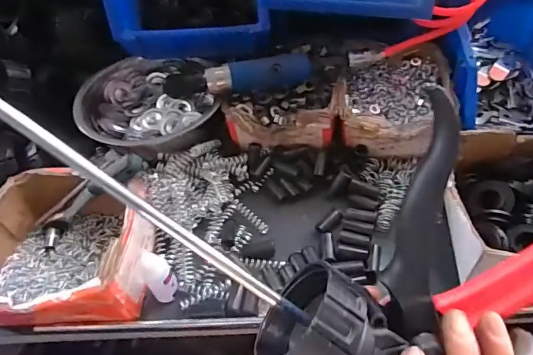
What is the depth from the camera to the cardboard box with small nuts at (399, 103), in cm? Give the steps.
Edge pixels: (335, 104), (456, 104)
Physical size across the line of sight ≈ 15.7 cm
Size in the image = 456 - 335 = 121 px
Focal length ≈ 410 px
Distance from the camera = focal length * physical size / size in the image = 410 * 15.7 / 121 = 53.2 cm
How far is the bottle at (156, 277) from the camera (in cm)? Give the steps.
Edge pixels: (145, 250), (170, 302)
Physical size across the line of sight ≈ 5.5 cm
Size in the image = sqrt((170 - 145)^2 + (302 - 250)^2) = 58 px
Distance from the camera = focal length * physical size / size in the image = 410 * 5.5 / 58 = 38.9 cm
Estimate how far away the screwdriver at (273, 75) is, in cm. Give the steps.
Edge pixels: (163, 91), (385, 55)
Physical size across the line of sight ≈ 27.6 cm
Size in the image = sqrt((385 - 163)^2 + (91 - 55)^2) = 225 px
Distance from the camera = focal length * physical size / size in the image = 410 * 27.6 / 225 = 50.3 cm
